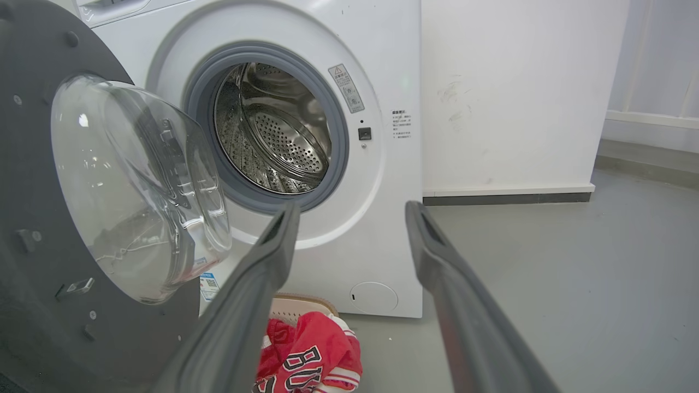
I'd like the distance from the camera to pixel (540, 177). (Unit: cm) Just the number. 102.8
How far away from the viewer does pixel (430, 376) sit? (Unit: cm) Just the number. 55.2
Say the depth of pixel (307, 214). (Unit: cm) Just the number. 57.6
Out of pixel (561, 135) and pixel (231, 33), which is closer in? pixel (231, 33)
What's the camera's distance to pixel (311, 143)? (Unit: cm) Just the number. 90.6
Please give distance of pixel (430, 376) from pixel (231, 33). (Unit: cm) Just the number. 75.4
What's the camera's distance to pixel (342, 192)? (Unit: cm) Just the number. 54.0
